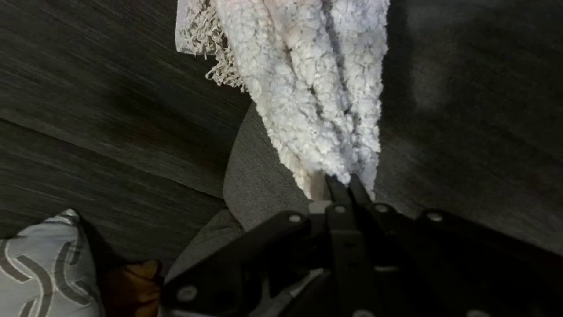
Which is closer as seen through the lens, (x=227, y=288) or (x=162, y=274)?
(x=227, y=288)

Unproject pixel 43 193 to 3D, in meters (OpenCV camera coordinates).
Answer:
(-0.485, 0.067, 0.652)

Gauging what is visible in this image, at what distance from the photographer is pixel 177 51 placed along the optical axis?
0.597 metres

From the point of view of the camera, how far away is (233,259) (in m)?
0.098

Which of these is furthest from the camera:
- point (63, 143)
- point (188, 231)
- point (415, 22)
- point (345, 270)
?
point (188, 231)

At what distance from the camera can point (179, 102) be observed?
64.8cm

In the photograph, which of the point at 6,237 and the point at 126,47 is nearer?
the point at 126,47

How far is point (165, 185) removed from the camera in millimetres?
735

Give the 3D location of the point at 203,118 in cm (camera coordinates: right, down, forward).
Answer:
(-16.7, -8.8, 67.8)

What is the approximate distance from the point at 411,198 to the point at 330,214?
0.296 meters

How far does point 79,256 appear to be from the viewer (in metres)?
0.656

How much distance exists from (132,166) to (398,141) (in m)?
0.551

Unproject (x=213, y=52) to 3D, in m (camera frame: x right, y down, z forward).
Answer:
(-0.133, -0.203, 0.608)

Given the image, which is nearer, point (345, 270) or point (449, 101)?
point (345, 270)

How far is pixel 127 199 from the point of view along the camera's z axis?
71.8 cm

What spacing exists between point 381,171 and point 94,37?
0.522 metres

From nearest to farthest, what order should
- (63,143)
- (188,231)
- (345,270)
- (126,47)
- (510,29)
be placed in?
(345,270)
(510,29)
(126,47)
(63,143)
(188,231)

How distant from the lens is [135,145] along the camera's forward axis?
2.211 feet

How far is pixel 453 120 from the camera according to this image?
0.377 m

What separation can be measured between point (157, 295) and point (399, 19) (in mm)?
787

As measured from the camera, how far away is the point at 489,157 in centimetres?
35.3

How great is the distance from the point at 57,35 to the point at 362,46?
0.569m

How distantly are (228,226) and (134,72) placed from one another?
386mm
